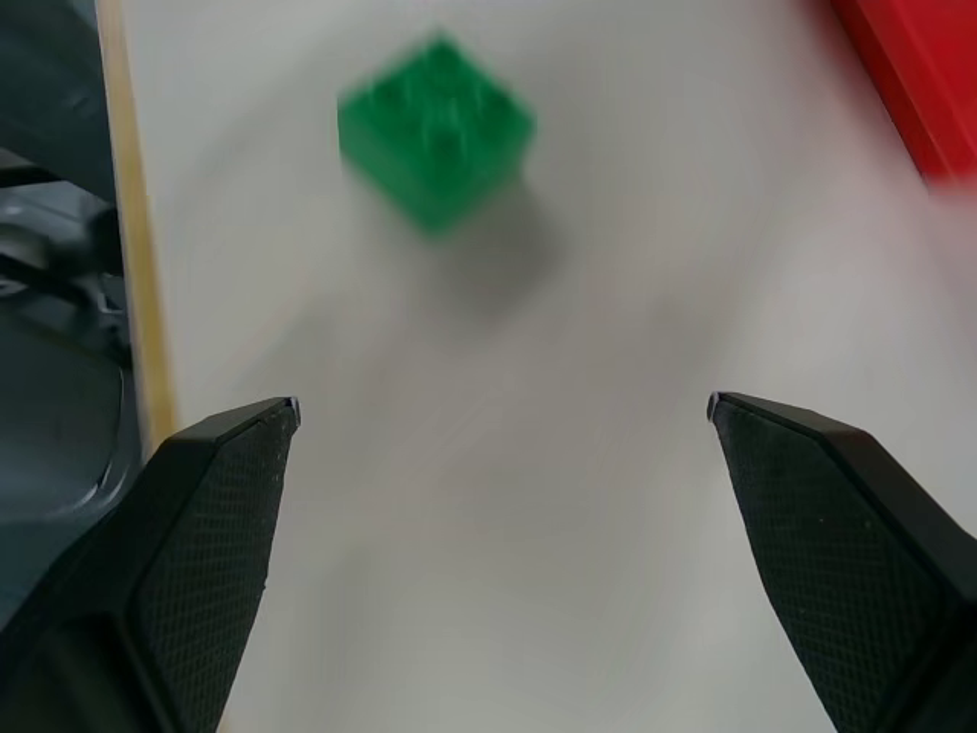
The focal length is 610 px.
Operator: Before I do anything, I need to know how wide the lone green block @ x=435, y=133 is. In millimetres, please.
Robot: 41 mm.
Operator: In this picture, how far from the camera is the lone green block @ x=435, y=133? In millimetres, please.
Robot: 141 mm.
